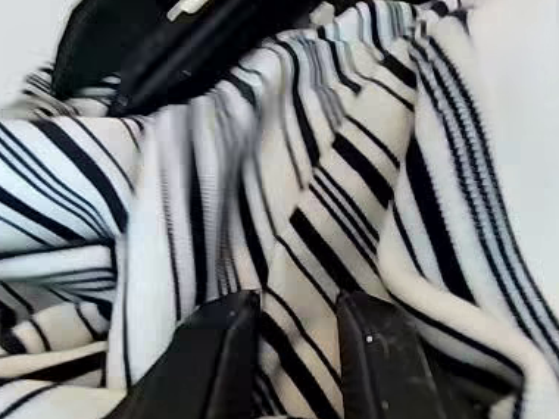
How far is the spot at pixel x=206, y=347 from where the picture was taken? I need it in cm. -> about 6.9 cm
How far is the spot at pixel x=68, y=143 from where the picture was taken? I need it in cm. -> about 11.7 cm
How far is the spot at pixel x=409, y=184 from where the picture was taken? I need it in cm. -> about 9.1 cm
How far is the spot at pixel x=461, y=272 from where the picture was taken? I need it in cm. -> about 8.1 cm
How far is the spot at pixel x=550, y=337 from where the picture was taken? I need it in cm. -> about 7.0 cm
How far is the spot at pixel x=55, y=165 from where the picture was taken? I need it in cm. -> about 11.5 cm
